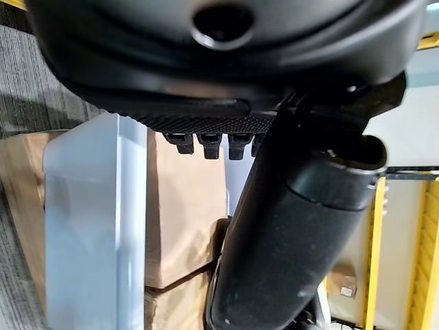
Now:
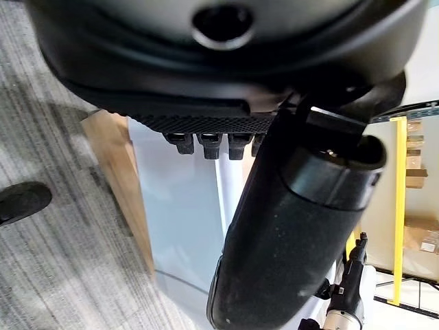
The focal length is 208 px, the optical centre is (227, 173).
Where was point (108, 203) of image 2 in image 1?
[5, 238]
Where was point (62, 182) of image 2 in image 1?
out of view
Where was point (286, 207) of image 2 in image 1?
on the gripper
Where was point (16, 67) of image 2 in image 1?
out of view
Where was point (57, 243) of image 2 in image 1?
out of view
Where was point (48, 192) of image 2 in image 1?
out of view
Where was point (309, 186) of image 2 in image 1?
on the gripper
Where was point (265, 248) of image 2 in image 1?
on the gripper
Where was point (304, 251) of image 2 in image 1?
on the gripper
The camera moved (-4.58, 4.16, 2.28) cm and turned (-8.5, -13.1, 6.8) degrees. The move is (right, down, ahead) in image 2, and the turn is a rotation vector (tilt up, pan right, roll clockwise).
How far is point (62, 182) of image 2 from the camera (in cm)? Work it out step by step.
Same point in image 1: out of view, so can't triangulate
Depth ≈ 51.3 cm
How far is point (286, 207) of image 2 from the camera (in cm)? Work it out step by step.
Same point in image 1: it moves with the camera, so can't triangulate
Depth ≈ 6.7 cm
